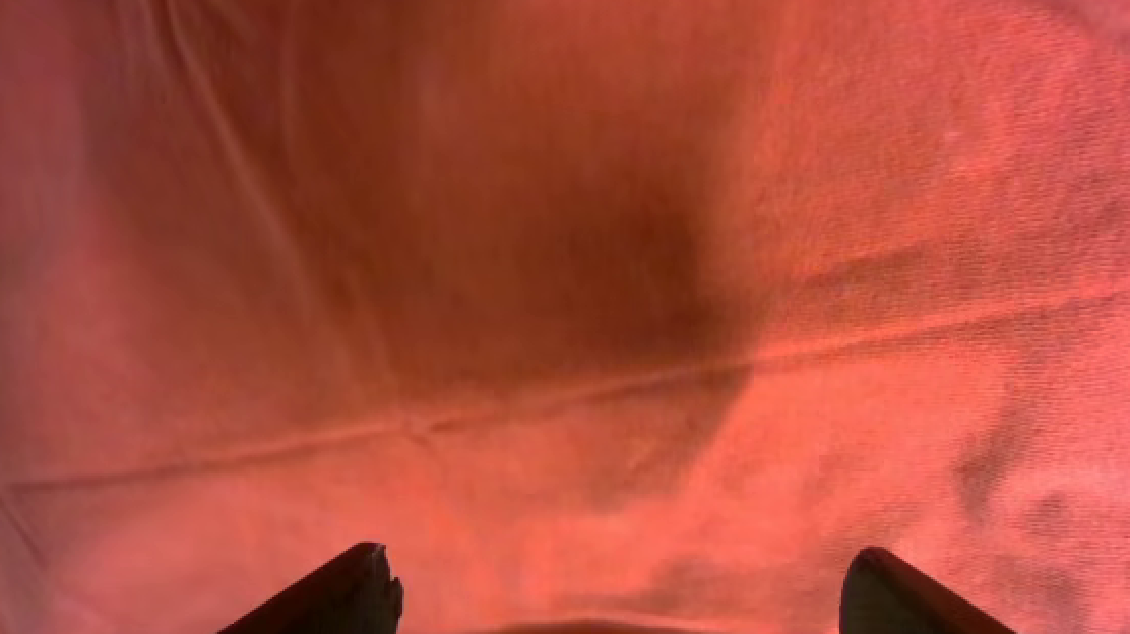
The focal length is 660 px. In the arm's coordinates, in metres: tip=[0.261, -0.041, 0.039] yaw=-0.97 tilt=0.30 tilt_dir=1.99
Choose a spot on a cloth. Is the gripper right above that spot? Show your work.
Cloth: at (635, 287)
Where the gripper would land: (688, 418)
Offset right in the picture: about -0.012 m
Offset up in the picture: about 0.027 m
Picture right, in the arm's axes = (cos(yaw), sin(yaw)) = (cos(-0.97), sin(-0.97)) = (0.565, -0.825)
Picture up, in the arm's axes = (-sin(yaw), cos(yaw)) = (0.825, 0.565)
Move = offset right * picture right + offset up * picture up = -0.012 * (0.565, -0.825) + 0.027 * (0.825, 0.565) = (0.015, 0.025) m
Goal = tip + move = (0.261, -0.041) + (0.015, 0.025) = (0.276, -0.016) m
Distance to move = sqrt(0.015^2 + 0.025^2) = 0.029 m
Lined up (within 0.02 m)? 0.029 >= 0.02, so no
